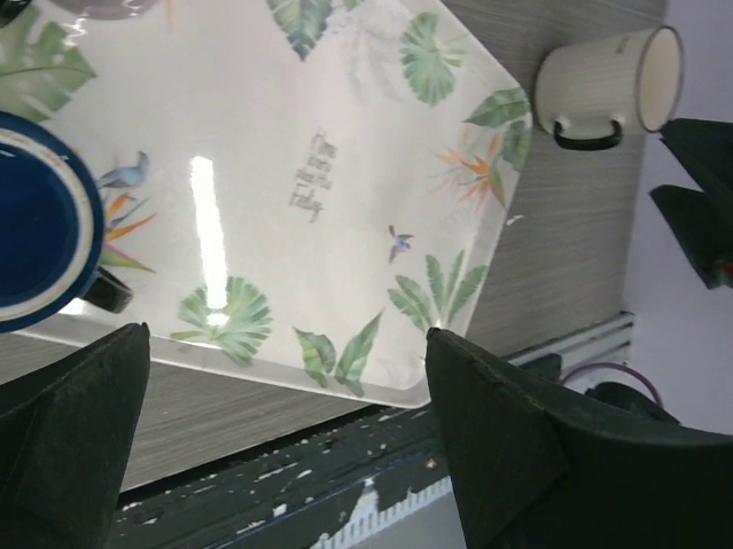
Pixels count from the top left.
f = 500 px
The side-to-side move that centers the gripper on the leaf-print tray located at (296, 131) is 4mm to the right.
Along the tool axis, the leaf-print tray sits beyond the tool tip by 208mm.
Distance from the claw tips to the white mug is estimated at 428mm.
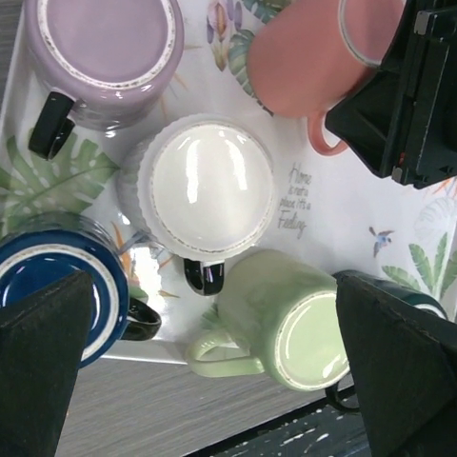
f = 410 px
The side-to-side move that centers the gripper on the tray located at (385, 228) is 163mm to the right.
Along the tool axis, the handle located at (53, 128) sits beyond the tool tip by 111mm.
